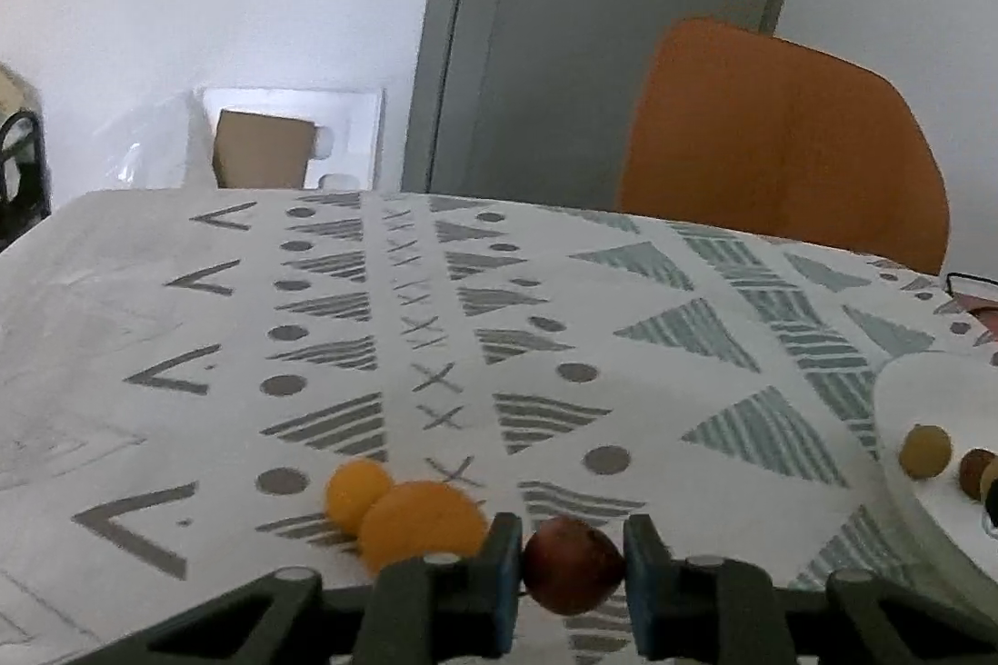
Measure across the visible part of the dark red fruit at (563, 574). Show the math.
Real span ≈ 1.9 cm
Endpoints: (540, 604), (598, 531)
Span in the image = √((598 - 540)² + (604 - 531)²) = 93 px
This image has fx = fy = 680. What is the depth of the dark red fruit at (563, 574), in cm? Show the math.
Distance from the camera = focal length · real span / span in the image = 680 · 1.9 / 93 = 13.9 cm
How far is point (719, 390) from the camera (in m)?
0.321
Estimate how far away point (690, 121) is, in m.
0.685
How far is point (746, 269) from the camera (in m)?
0.461
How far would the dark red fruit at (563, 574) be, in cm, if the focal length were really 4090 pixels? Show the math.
Distance from the camera = focal length · real span / span in the image = 4090 · 1.9 / 93 = 83.6 cm
